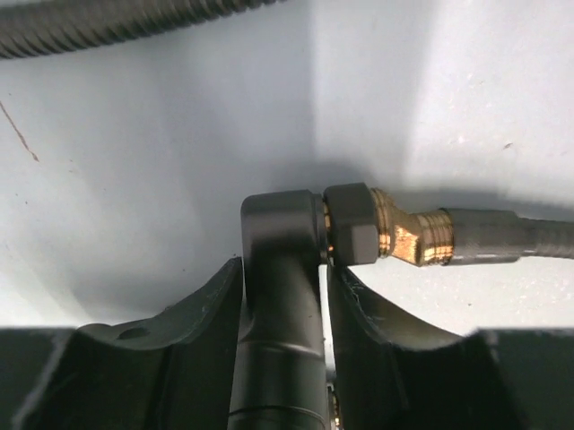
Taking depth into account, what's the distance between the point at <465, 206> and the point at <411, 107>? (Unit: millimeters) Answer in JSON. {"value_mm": 48}
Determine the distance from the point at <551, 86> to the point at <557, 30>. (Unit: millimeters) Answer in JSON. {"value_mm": 16}
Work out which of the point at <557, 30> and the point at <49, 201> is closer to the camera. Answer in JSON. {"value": "point at <557, 30>"}
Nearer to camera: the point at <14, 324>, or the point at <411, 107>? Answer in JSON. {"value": "point at <411, 107>"}
